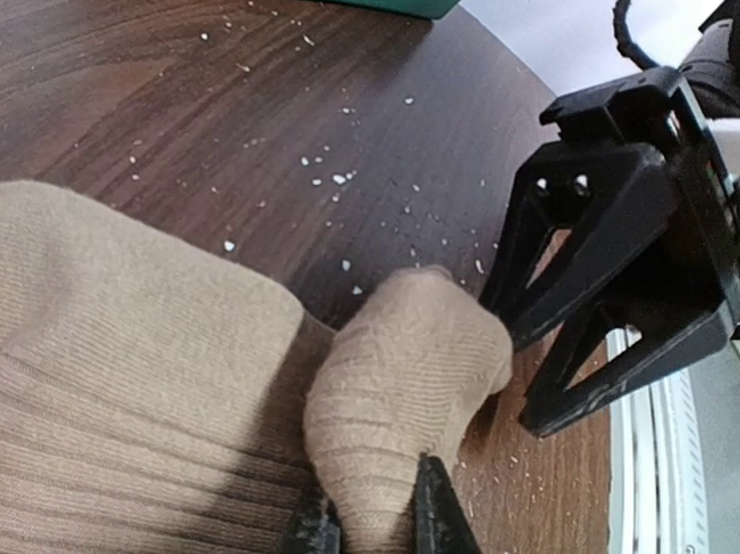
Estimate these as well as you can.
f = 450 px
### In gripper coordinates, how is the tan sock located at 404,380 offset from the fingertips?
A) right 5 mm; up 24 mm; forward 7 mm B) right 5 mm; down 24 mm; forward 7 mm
A)

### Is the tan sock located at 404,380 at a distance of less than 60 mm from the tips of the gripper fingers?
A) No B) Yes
B)

